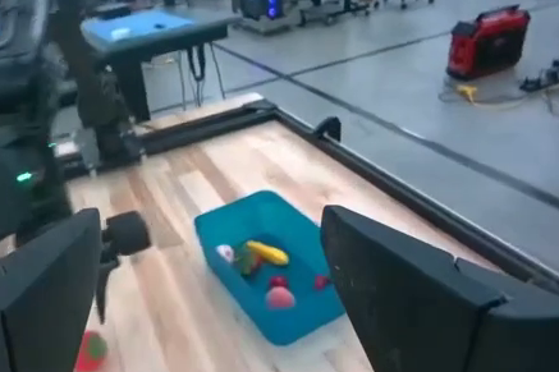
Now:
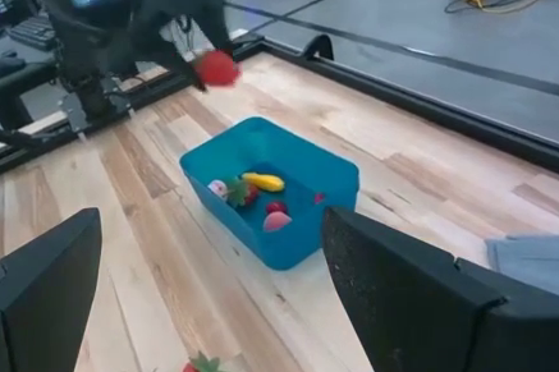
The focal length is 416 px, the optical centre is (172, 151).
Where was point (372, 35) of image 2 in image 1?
[369, 109]
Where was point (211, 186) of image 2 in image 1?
[219, 249]
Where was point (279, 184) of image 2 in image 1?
[283, 259]
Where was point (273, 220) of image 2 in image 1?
[276, 295]
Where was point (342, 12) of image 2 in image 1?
[343, 81]
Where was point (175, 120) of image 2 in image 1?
[186, 174]
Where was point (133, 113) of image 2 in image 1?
[146, 159]
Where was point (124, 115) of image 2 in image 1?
[136, 159]
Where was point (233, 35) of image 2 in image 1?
[248, 98]
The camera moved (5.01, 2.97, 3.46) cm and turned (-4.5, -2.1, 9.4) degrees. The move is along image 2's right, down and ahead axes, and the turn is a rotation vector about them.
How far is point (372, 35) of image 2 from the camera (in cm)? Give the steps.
Match in image 1: (369, 109)
Lens distortion: small
With the camera's turn undone = (369, 109) rotated by (4.5, 2.1, -9.4) degrees = (378, 41)
Shift in x = 378 − 372 = 6 px, too small to triangulate
Depth ≈ 279.9 cm
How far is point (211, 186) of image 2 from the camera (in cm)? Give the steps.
Match in image 1: (219, 249)
Lens distortion: small
With the camera's turn undone = (219, 249) rotated by (4.5, 2.1, -9.4) degrees = (246, 206)
Shift in x = 246 − 211 = 35 px
Pixels from centre = 246 − 172 = 74 px
Depth = (focal length × move right − pixels from centre × move ahead) / shift = (416 × 5.01 − 74 × 3.46) / 35 = (2084.16 − 256.04) / 35 = 1828.12 / 35 = 52.2 cm
